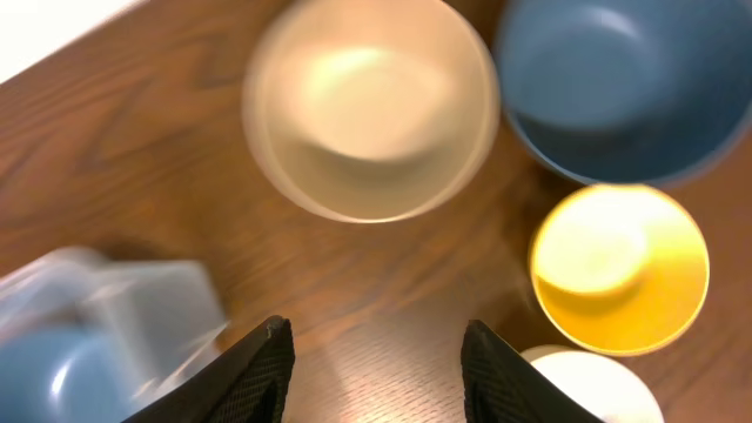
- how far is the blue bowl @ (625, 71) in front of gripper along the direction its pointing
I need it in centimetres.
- ~25.4 centimetres.
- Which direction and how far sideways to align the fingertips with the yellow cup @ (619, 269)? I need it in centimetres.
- 19.7 centimetres to the right.
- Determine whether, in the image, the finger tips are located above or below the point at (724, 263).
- Below.
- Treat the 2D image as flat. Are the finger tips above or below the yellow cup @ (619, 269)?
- Below.
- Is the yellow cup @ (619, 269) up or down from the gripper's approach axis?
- Down.
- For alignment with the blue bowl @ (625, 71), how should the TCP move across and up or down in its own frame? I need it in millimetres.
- 203 millimetres to the right; 47 millimetres up.
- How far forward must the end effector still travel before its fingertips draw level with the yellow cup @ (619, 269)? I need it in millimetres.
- ~186 millimetres.
